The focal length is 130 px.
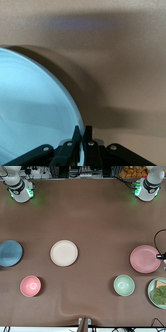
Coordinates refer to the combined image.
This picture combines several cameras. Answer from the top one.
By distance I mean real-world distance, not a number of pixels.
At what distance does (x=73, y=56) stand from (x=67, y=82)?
0.03 metres

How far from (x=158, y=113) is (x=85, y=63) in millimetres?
98

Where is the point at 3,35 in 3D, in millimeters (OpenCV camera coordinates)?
(-85, -51, 150)

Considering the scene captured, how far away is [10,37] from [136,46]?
0.13 metres

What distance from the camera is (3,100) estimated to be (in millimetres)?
191

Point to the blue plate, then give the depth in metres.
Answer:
[22,110], 0.189 metres

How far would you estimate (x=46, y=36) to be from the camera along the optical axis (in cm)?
13.8

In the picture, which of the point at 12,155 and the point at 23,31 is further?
the point at 12,155

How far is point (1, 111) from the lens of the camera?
20.1 cm

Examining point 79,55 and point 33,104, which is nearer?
point 79,55

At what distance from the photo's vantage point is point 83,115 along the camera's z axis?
169 millimetres

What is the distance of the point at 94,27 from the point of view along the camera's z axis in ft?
0.40

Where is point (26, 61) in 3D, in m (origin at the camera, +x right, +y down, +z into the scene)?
(-0.060, -0.023, 0.147)

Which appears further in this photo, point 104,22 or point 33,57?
point 33,57

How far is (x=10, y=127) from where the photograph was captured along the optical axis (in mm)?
209

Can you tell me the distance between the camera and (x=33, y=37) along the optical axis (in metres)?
0.14

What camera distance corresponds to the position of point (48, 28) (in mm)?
134

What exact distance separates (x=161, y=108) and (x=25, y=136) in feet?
0.63
